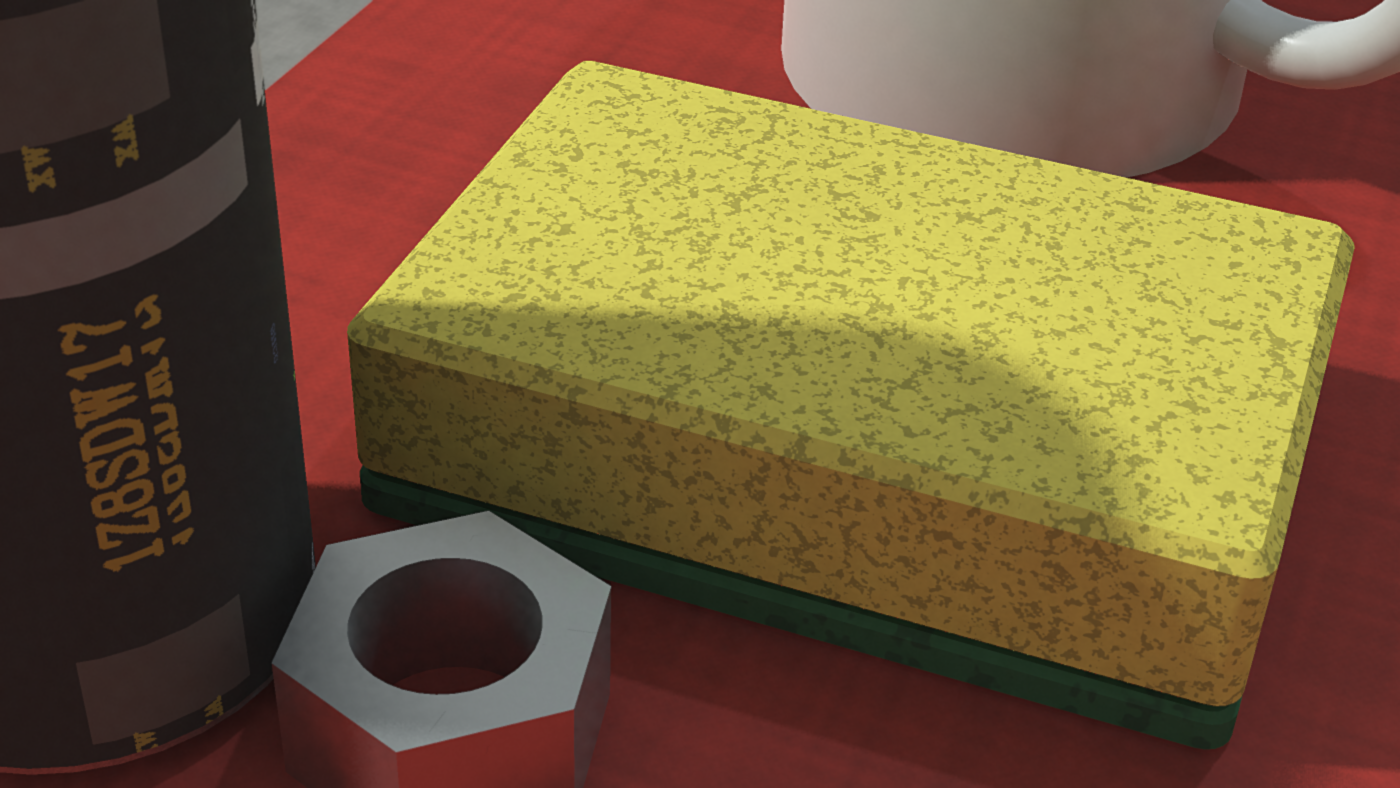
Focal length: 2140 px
Question: Estimate the distance from the camera to the point at (273,67). (Unit: mm) Leave out the unit.
Answer: 1950

Question: How much distance lies between the sponge near (866,389) and the point at (322,741), point to point? (Unit: mm) Leave out the unit.
Answer: 71

Question: Depth ordering question: the sponge near (866,389) in front of the point at (53,107) relative to the camera? True or false?
Answer: False

